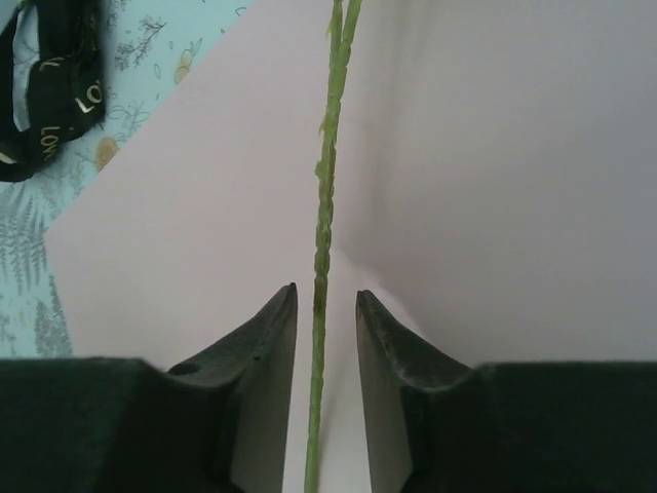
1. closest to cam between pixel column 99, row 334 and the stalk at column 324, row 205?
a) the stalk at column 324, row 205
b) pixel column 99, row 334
a
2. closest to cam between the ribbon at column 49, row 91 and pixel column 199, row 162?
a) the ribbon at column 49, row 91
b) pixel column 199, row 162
b
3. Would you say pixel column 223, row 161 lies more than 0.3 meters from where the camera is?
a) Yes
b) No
b
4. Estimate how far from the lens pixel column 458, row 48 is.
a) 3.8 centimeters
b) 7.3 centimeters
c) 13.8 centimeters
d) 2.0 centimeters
c
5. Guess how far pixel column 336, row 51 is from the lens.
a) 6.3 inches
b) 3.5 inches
a
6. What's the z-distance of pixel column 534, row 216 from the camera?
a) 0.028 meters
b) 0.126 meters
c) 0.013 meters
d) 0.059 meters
b
